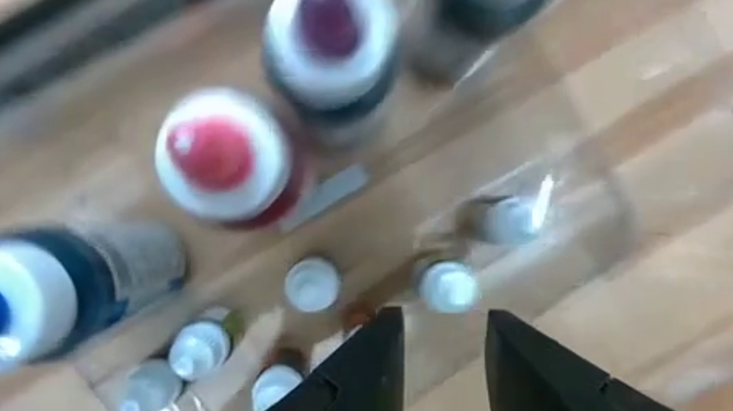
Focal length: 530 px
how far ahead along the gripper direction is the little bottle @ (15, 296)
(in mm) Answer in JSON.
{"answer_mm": 6}

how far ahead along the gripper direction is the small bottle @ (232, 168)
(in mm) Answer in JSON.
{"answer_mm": 11}

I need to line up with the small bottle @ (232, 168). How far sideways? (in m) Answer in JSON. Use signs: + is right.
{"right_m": -0.046}

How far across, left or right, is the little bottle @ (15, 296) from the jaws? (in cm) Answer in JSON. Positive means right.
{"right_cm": -9.5}

